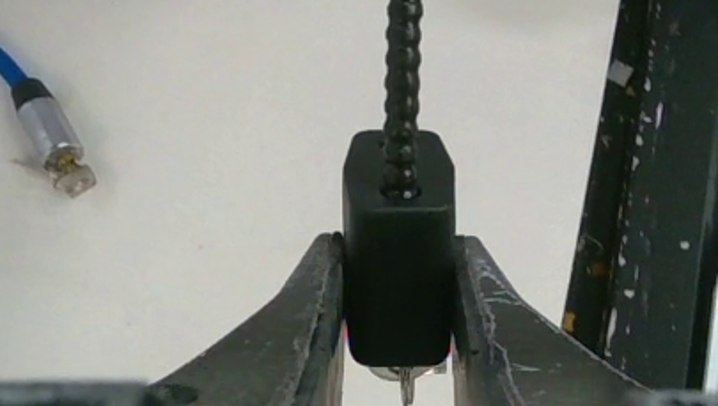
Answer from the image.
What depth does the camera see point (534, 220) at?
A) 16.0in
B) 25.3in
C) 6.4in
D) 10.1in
A

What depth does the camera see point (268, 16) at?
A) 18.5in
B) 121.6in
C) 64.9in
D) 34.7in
A

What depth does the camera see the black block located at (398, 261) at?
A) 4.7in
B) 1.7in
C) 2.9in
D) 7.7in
A

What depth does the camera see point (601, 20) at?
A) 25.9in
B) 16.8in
B

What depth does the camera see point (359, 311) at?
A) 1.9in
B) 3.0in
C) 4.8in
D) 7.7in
C

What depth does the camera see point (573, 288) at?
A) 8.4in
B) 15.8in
B

